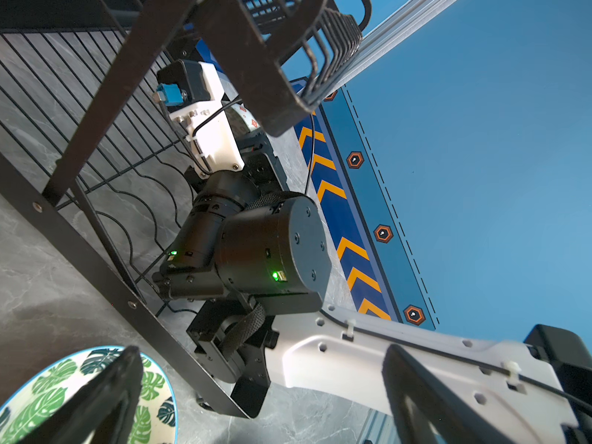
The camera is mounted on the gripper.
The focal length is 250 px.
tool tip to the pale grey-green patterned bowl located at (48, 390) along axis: 4.1 cm
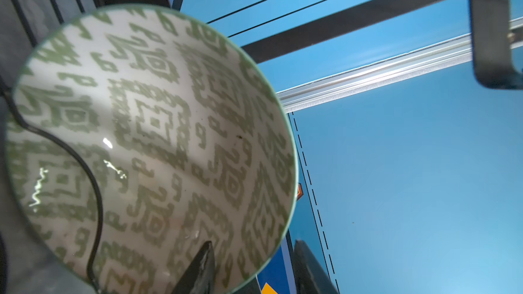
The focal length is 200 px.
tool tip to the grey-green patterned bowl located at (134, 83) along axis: 3.9 cm
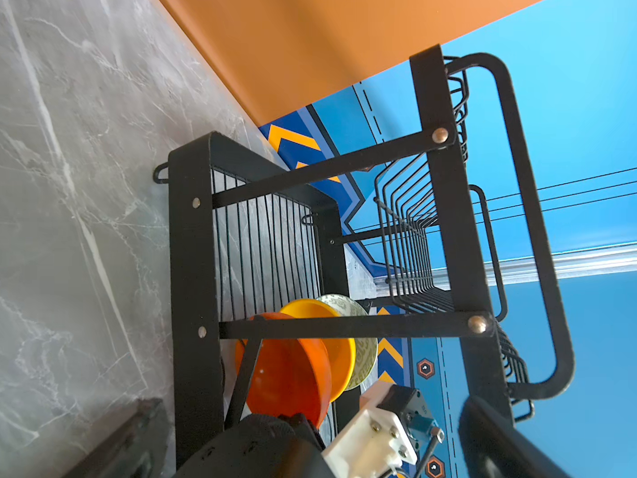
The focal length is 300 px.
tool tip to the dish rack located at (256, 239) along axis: 29.0 cm
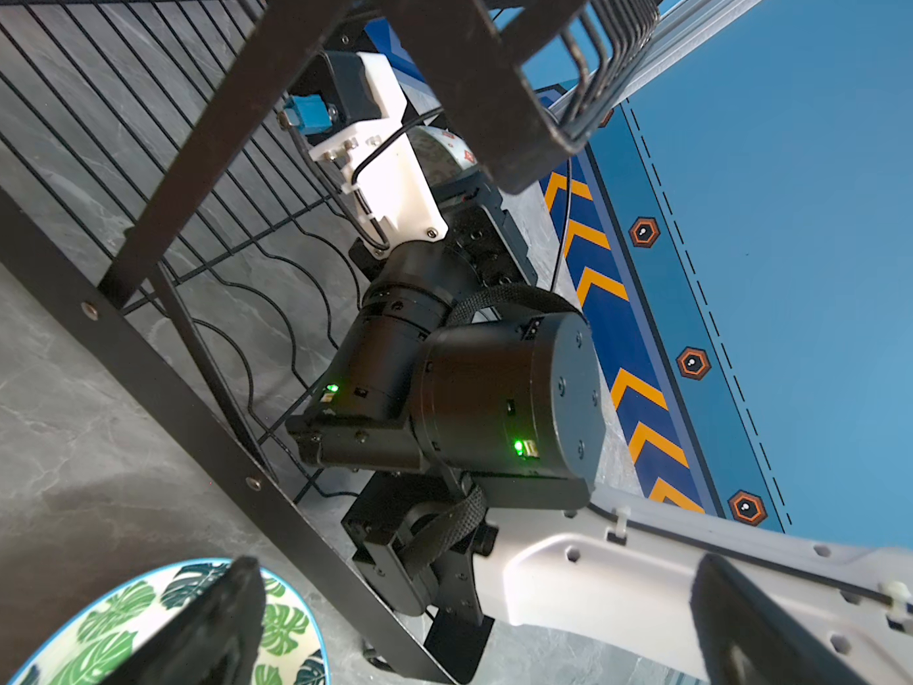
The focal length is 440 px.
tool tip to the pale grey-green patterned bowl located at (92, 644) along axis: 3.9 cm
